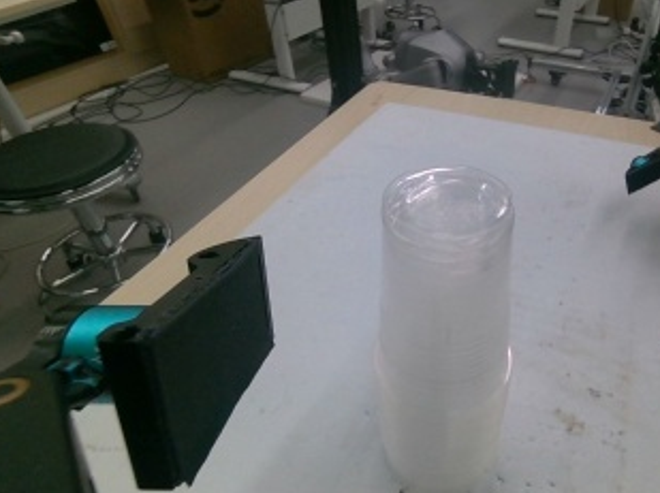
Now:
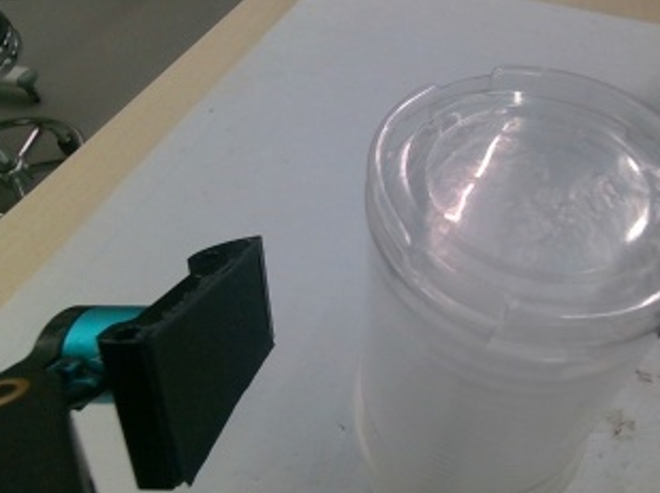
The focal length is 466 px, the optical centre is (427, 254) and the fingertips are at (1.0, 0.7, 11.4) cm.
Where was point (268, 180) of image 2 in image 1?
[325, 250]
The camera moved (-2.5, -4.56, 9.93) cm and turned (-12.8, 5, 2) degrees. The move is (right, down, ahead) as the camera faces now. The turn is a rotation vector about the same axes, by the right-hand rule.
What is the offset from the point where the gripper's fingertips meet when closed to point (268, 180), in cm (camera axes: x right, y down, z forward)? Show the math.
In image 1: (325, 250)
Lens distortion: small
Corrected for the turn = (325, 250) rotated by (12.8, -5, -2) degrees = (276, 147)
Shift in y = 147 - 180 = -33 px
Pixels from centre = 147 - 254 = -107 px
Depth = (focal length * move down - pixels from centre * move ahead) / shift = (466 * (-4.56) - (-107) * 9.93) / (-33) = (-2124.96 - (-1062.51)) / (-33) = -1062.45 / (-33) = 32.2 cm
Right of the camera = (x - centre x) * depth / focal length = (268 - 427) * 32.2 / 466 = -11.0 cm
Down from the camera = (y - centre y) * depth / focal length = (180 - 254) * 32.2 / 466 = -5.1 cm
Offset = (right, down, depth) - fingertips = (-11.0, -5.1, 32.2) - (1.0, 0.7, 11.4) = (-12.0, -5.8, 20.8) cm
Between the fingers? no
